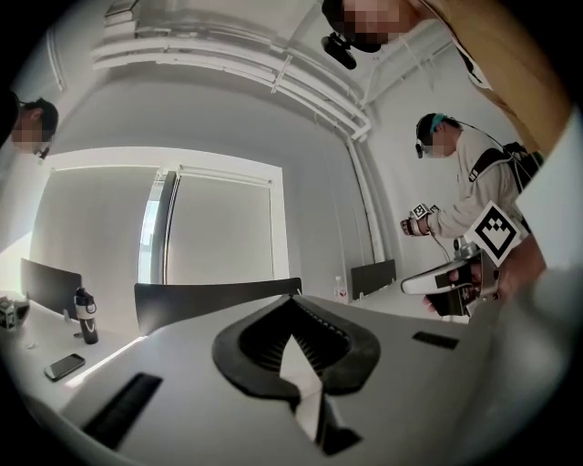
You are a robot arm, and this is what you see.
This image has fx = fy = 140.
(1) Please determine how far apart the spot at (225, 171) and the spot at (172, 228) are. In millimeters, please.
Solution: About 544 mm.
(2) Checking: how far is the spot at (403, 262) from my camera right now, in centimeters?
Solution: About 146.3 cm.
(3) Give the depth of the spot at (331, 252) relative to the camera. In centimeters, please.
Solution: About 105.1 cm.
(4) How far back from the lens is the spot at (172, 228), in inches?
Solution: About 27.2 in.
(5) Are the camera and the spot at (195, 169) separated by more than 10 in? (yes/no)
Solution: Yes.
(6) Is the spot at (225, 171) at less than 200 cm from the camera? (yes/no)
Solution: Yes.
